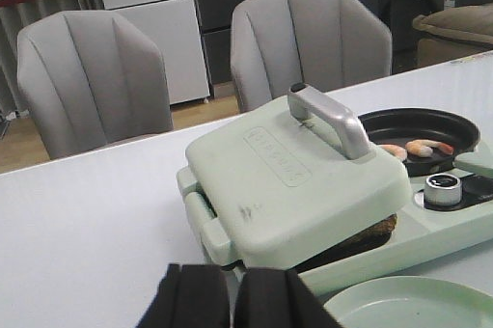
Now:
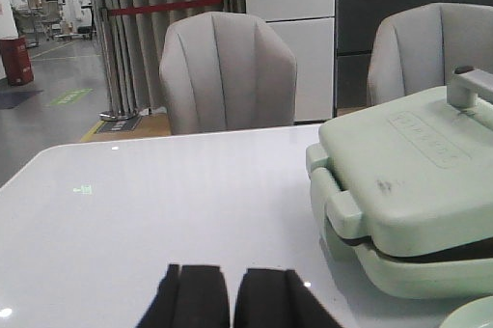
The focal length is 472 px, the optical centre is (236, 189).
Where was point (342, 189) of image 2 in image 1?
[213, 213]
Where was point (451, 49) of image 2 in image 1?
[301, 28]
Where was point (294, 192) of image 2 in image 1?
[175, 209]
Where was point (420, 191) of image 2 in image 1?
[274, 214]
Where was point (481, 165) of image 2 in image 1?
[320, 180]
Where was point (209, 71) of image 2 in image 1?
[73, 74]
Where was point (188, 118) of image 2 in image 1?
[59, 126]
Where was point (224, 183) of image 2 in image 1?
[105, 211]
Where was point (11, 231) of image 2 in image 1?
out of view
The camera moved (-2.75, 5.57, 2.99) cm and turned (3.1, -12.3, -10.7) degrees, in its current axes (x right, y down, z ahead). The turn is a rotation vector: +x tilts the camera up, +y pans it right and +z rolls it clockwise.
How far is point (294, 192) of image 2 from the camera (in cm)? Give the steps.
In image 1: (175, 209)
Lens distortion: small
Without the rotation = (175, 209) rotated by (-3.1, 12.3, 10.7) degrees = (271, 232)
Shift in y = 232 - 192 = 40 px
Pixels from centre = 232 - 189 = 43 px
Depth = (focal length × move down - pixels from centre × move ahead) / shift = (472 × 5.57 - 43 × 2.99) / 40 = (2629.04 - 128.57) / 40 = 2500.47 / 40 = 62.5 cm
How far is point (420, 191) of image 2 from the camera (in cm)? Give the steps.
In image 1: (274, 214)
Lens distortion: small
Without the rotation = (274, 214) rotated by (-3.1, 12.3, 10.7) degrees = (371, 258)
Shift in y = 258 - 191 = 67 px
Pixels from centre = 258 - 189 = 69 px
Depth = (focal length × move down - pixels from centre × move ahead) / shift = (472 × 5.57 - 69 × 2.99) / 67 = (2629.04 - 206.31) / 67 = 2422.73 / 67 = 36.2 cm
